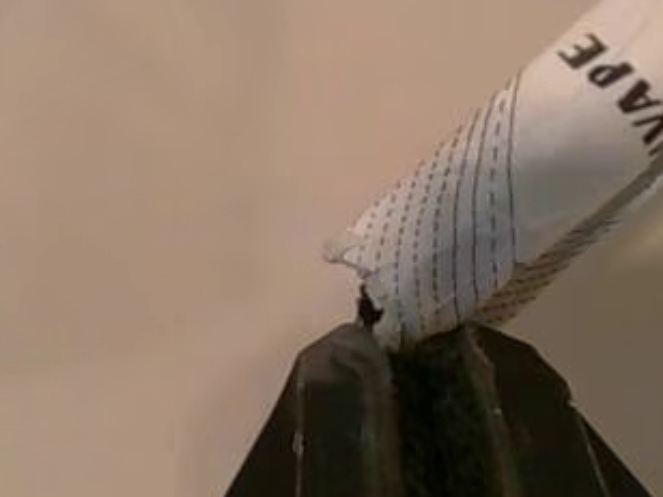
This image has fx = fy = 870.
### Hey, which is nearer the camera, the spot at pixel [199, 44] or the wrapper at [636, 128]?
the wrapper at [636, 128]

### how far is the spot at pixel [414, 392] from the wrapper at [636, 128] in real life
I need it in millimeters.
approx. 34 millimeters

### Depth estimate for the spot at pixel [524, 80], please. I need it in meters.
approx. 0.088 meters

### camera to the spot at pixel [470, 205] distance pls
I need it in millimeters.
approx. 88 millimeters

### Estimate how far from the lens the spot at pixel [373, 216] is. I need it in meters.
approx. 0.094 meters

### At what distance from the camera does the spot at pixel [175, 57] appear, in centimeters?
approx. 18.2 centimeters

